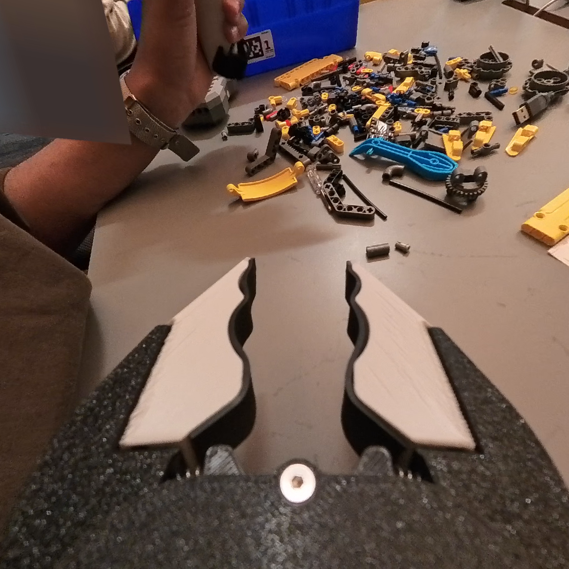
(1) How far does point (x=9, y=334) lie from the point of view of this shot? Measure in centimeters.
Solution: 17.6 centimeters
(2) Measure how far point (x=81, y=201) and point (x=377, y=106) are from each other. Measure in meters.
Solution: 0.315 meters
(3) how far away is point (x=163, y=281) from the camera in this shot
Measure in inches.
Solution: 9.6 inches
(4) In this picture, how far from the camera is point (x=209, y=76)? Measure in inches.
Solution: 11.4 inches
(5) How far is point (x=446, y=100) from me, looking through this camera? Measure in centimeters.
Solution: 31.5 centimeters
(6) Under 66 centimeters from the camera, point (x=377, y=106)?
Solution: Yes
